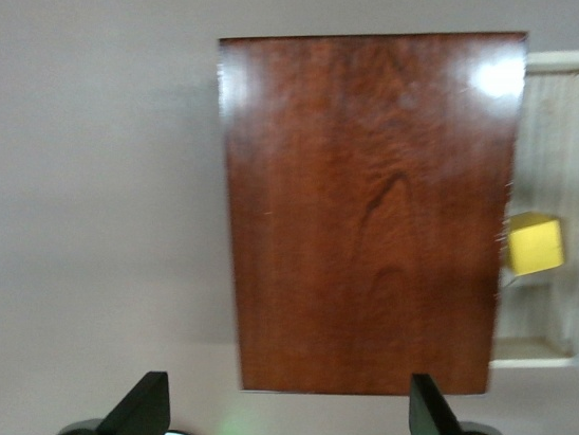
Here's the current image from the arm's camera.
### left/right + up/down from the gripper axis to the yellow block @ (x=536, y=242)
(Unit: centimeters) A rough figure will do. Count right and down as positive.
(+23, -4)

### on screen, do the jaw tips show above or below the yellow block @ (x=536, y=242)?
below

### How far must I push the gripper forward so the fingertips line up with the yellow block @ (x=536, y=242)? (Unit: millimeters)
252

